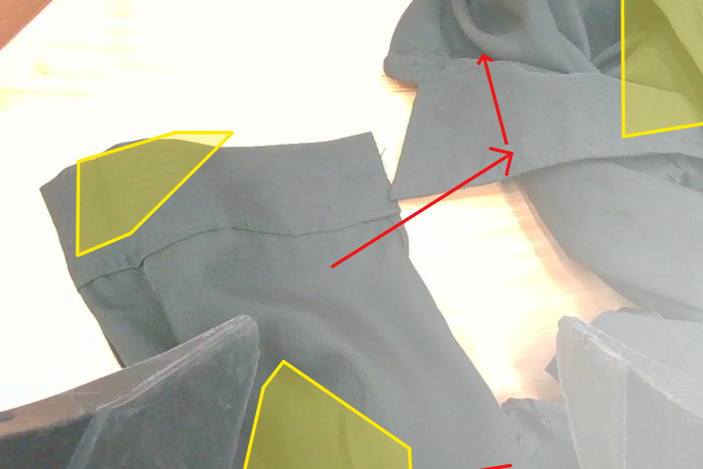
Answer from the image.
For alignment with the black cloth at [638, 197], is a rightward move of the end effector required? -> yes
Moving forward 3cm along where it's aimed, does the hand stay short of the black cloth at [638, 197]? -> yes
